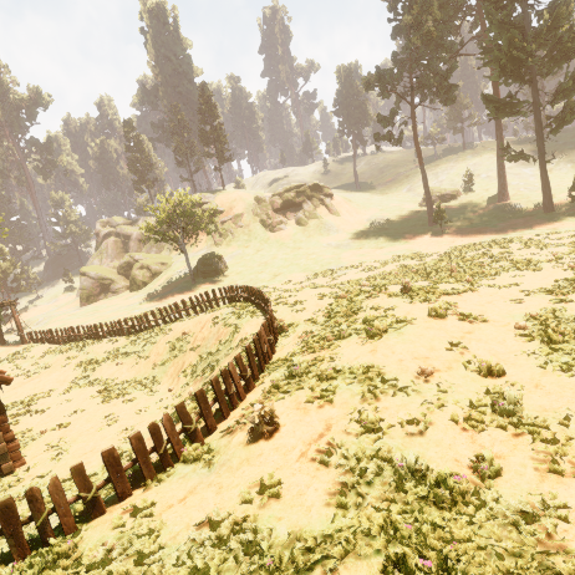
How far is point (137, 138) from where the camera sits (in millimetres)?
73657

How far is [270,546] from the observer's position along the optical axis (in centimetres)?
629

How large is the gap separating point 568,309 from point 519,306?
1.71 m

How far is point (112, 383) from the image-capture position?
24.1 metres

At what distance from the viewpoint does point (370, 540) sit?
6087mm

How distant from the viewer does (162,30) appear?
84282 millimetres

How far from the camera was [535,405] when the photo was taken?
8440mm

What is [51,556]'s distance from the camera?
24.3 feet

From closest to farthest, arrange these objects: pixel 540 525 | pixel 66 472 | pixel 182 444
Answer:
pixel 540 525 < pixel 182 444 < pixel 66 472

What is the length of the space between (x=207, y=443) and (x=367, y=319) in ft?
22.1

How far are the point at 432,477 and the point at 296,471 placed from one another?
2.63 metres

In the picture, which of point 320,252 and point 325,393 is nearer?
point 325,393

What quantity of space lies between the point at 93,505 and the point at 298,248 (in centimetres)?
4345

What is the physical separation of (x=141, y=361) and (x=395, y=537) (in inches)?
861

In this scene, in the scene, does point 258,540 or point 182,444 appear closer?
point 258,540

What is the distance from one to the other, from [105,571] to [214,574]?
2035 mm

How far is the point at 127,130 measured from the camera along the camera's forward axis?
238ft

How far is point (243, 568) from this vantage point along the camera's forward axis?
6065mm

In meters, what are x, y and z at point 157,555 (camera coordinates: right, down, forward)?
(-2.12, 4.44, 6.67)

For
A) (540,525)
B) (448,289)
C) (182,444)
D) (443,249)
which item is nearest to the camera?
(540,525)

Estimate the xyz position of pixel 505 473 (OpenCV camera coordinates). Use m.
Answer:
(3.93, 3.35, 6.71)

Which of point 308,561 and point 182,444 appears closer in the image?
point 308,561

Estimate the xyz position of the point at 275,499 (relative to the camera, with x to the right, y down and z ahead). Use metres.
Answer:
(-0.19, 3.93, 7.29)
